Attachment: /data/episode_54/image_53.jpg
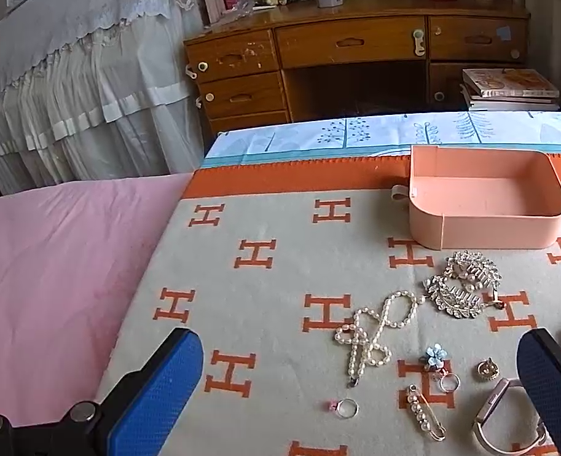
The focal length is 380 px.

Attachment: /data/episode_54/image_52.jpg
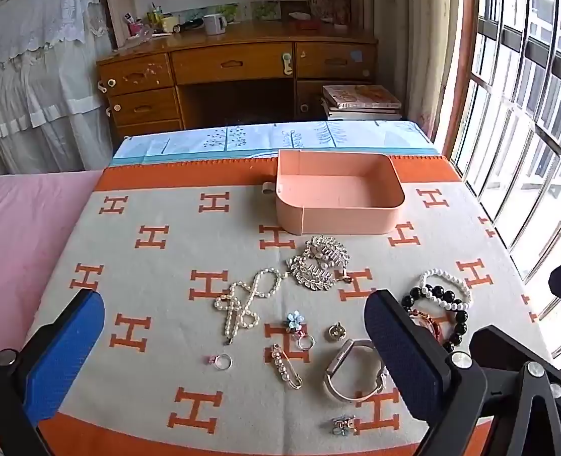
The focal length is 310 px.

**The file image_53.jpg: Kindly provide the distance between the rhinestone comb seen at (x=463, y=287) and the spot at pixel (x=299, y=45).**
about 1.068 m

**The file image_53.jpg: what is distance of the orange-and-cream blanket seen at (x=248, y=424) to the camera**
about 0.290 m

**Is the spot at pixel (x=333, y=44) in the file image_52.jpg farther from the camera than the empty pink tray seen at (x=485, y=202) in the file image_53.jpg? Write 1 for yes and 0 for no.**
1

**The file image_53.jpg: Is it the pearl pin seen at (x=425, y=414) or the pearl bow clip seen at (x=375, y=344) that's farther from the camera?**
the pearl bow clip

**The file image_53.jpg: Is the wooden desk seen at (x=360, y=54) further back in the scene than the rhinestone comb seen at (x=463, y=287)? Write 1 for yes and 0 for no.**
1

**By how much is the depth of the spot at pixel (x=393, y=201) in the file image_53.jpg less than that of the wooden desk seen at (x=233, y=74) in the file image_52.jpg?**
0.682 m

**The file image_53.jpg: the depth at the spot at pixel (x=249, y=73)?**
about 1.264 m

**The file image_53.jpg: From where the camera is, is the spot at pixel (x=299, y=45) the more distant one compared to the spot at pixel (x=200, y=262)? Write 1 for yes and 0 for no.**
1

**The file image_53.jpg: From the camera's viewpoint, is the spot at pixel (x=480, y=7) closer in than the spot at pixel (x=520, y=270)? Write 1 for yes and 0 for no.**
0

